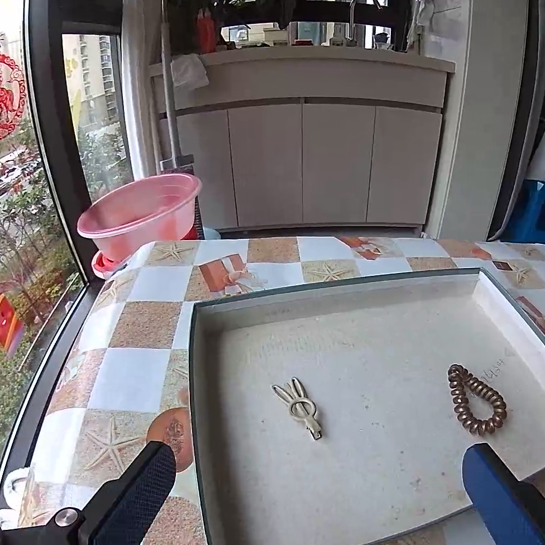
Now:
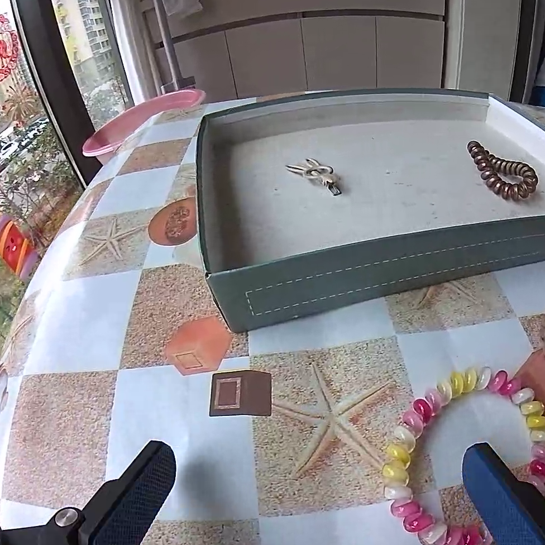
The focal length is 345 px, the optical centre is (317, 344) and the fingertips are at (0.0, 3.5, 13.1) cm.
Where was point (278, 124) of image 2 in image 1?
[268, 313]
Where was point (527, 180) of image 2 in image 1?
[496, 418]
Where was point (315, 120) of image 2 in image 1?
[304, 309]
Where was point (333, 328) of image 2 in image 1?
out of view
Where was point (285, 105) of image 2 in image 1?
[275, 292]
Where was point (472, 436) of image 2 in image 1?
out of view
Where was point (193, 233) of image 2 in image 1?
[189, 460]
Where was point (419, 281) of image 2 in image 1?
[376, 544]
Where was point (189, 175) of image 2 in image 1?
[180, 370]
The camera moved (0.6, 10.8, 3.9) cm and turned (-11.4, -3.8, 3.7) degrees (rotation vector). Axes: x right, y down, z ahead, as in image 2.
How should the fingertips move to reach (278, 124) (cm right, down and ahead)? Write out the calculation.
Match in image 1: (268, 313)
Lens distortion: too large to triangulate
Depth: about 25.3 cm
Right of the camera: about -3.3 cm
Down from the camera: about -19.1 cm
Offset = (right, down, depth) - fingertips = (-3.3, -19.1, 25.3) - (0.0, 3.5, 13.1) = (-3.3, -22.6, 12.2) cm
Between the fingers? no
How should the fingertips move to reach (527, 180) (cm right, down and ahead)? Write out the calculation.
Match in image 1: (496, 418)
Lens distortion: too large to triangulate
Depth: about 18.0 cm
Right of the camera: about 14.0 cm
Down from the camera: about -11.0 cm
Offset = (right, down, depth) - fingertips = (14.0, -11.0, 18.0) - (0.0, 3.5, 13.1) = (14.0, -14.5, 4.9) cm
Between the fingers? no
